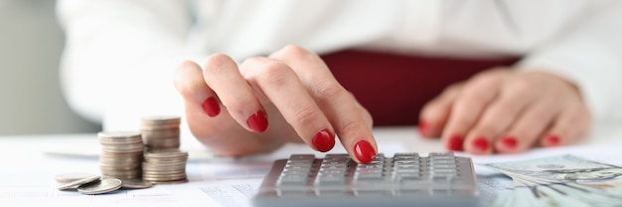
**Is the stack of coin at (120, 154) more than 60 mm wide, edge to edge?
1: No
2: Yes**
1

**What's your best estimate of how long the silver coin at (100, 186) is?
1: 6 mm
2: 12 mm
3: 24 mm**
3

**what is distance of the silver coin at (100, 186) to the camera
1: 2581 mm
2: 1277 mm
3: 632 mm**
3

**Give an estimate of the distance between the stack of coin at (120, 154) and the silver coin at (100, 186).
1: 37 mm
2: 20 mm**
1

